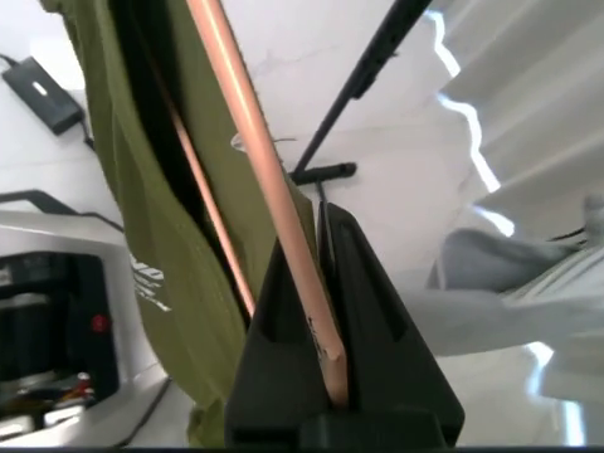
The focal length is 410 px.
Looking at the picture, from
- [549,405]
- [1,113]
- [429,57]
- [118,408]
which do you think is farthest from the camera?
[429,57]

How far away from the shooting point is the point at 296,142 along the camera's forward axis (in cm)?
127.3

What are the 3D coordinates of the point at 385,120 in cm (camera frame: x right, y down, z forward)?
(27.9, -35.8, 138.8)

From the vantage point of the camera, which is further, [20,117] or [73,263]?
[20,117]

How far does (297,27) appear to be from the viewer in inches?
54.73

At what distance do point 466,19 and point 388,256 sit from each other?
853 mm

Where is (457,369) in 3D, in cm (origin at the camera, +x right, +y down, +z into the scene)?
(45.4, 41.8, 121.6)

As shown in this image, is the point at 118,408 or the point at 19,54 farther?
the point at 19,54

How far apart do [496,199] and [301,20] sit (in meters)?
0.890

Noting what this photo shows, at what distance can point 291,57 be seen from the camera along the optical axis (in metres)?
1.352

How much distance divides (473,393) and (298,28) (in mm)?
1283

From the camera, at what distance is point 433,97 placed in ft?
4.825

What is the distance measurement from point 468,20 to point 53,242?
141.5 cm

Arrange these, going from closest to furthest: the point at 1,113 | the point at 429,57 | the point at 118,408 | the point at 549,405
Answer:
the point at 118,408 < the point at 1,113 < the point at 549,405 < the point at 429,57

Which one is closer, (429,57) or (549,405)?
(549,405)

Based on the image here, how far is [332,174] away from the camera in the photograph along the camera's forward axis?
125.3 centimetres

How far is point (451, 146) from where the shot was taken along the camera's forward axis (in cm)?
143.4

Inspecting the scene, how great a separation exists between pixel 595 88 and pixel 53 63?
1.444 meters

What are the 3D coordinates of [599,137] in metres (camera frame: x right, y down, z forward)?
(0.747, -0.223, 1.055)

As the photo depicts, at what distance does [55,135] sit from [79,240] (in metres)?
0.451

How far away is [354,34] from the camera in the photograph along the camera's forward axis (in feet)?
4.748

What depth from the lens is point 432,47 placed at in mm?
1527

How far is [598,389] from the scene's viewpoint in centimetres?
111.4
